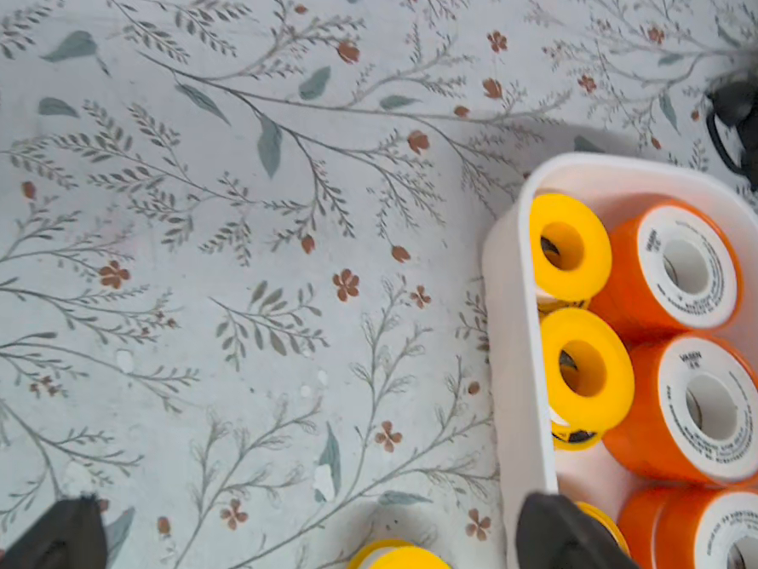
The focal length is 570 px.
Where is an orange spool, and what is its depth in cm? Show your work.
Position in the image: (669, 290)
Opposite edges: (608, 278), (733, 256)
Size in the image = sqrt((733 - 608)^2 + (278 - 256)^2) = 127 px
Real size: about 7.4 cm
Depth = focal length * real size / size in the image = 570 * 7.4 / 127 = 33.2 cm
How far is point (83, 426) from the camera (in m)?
0.273
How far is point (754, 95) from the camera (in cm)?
42.0
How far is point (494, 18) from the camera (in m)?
0.417
